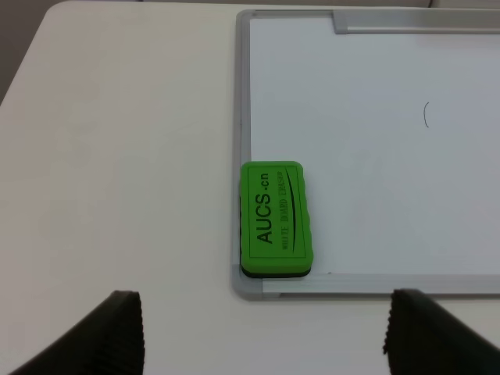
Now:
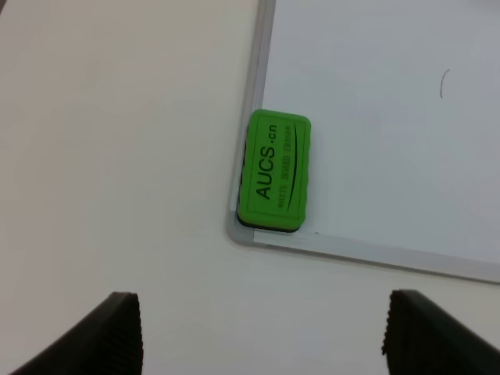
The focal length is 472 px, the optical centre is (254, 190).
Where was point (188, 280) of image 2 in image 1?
[198, 346]
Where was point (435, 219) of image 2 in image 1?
[453, 243]
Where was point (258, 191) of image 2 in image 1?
[259, 236]
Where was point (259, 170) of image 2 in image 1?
[257, 217]
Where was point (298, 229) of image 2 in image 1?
[308, 272]
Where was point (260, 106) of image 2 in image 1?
[249, 158]
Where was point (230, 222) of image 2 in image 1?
[235, 276]
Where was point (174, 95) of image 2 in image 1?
[162, 165]
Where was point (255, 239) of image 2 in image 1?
[264, 289]
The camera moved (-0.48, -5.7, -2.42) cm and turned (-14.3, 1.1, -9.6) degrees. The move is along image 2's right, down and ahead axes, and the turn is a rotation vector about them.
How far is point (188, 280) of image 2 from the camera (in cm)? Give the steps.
Match in image 1: (198, 346)
Lens distortion: small
With the camera's turn undone = (198, 346) rotated by (14.3, -1.1, 9.6) degrees = (177, 212)
Shift in y = 212 − 280 = -68 px
Pixels from centre = 212 − 190 = 22 px
Depth = (focal length × move down − pixels from centre × move ahead) ÷ shift = (472 × (-5.7) − 22 × (-2.42)) ÷ (-68) = (-2690.4 − (-53.24)) ÷ (-68) = -2637.16 ÷ (-68) = 38.8 cm
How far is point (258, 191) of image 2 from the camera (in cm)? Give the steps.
Match in image 1: (259, 236)
Lens distortion: small
With the camera's turn undone = (259, 236) rotated by (14.3, -1.1, 9.6) degrees = (252, 117)
Shift in y = 117 − 191 = -74 px
Pixels from centre = 117 − 190 = -73 px
Depth = (focal length × move down − pixels from centre × move ahead) ÷ shift = (472 × (-5.7) − (-73) × (-2.42)) ÷ (-74) = (-2690.4 − 176.66) ÷ (-74) = -2867.06 ÷ (-74) = 38.7 cm
